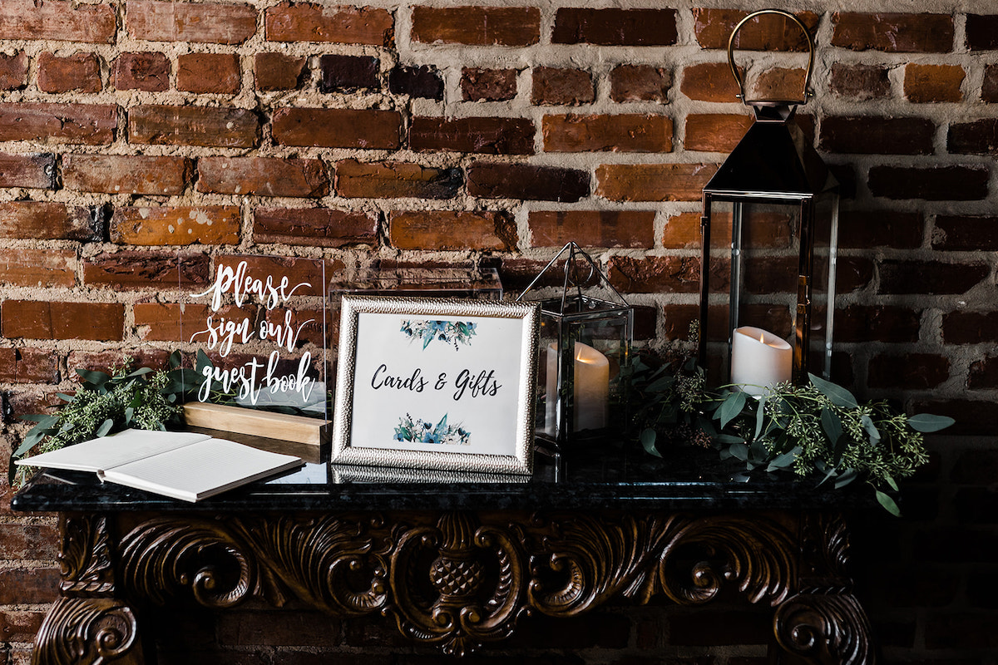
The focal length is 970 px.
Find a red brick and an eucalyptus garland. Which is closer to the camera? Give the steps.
Red brick: pixel (263, 176), depth ≈ 156.0 cm
Eucalyptus garland: pixel (783, 429), depth ≈ 130.4 cm
Depths: 130.4 < 156.0
Closer to the camera: eucalyptus garland
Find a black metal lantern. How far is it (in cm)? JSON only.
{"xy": [770, 248], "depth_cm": 140.2}
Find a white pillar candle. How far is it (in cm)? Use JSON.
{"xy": [584, 388], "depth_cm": 134.5}
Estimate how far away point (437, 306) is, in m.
1.295
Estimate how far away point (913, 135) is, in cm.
155.6
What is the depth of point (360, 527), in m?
1.248
